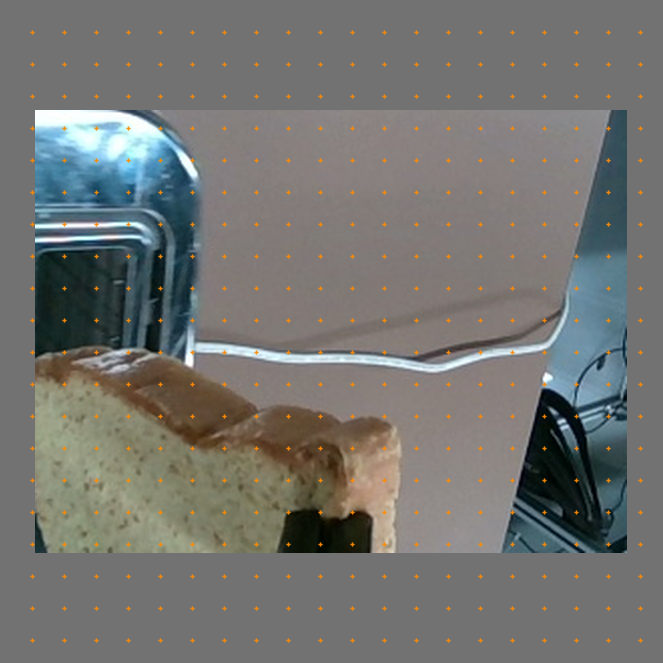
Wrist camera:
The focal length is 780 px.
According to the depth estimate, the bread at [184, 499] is 18.2 centimetres from the camera.
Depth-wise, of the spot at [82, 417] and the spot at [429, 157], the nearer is the spot at [82, 417].
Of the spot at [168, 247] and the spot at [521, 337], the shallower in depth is the spot at [168, 247].
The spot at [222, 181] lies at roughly 51.3 centimetres from the camera.
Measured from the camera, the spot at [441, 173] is 62.5 centimetres away.
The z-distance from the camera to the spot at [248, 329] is 57.1 centimetres.
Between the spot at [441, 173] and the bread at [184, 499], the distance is 49.0 centimetres.
